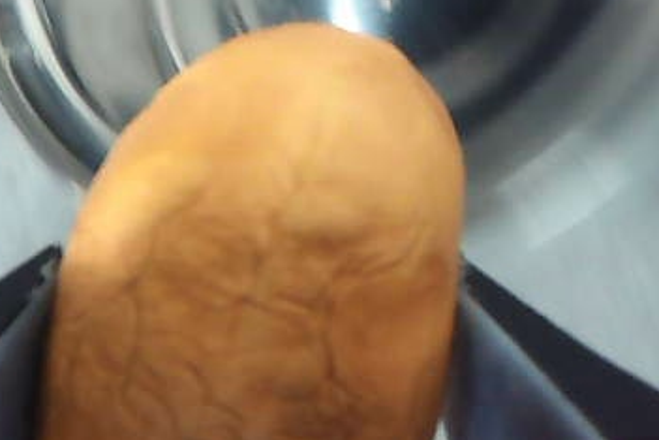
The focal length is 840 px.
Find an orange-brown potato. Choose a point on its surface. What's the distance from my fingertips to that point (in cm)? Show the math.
Where the fingertips would meet: pixel (256, 266), depth ~ 13.4 cm
Orange-brown potato: pixel (252, 326), depth ~ 9.0 cm
Ahead = object depth - fingertip depth = 9.0 - 13.4 = -4.4 cm
Right of the fingertips ~ 0.0 cm
Down from the fingertips ~ -0.2 cm
Total distance = sqrt(ahead**2 + right**2 + down**2) = sqrt((-4.4)**2 + 0.0**2 + (-0.2)**2) = 4.4 cm
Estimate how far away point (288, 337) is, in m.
0.090
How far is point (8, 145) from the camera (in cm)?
43.5
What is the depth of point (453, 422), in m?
0.114
